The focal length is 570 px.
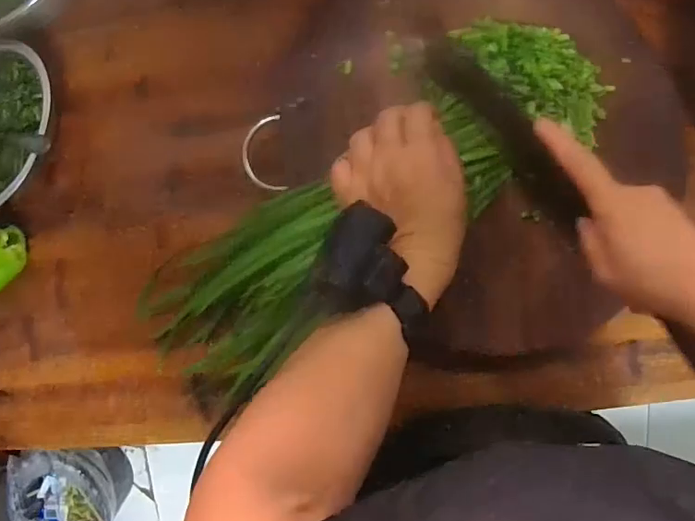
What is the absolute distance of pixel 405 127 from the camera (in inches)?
14.90

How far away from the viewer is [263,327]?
0.418 m

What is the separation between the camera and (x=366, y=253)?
32.2 centimetres

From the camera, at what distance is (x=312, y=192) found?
0.418m

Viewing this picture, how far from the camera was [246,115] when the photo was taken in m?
0.450

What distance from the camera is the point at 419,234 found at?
1.161ft

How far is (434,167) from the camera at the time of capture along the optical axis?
36.6 cm

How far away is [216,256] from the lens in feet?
1.444
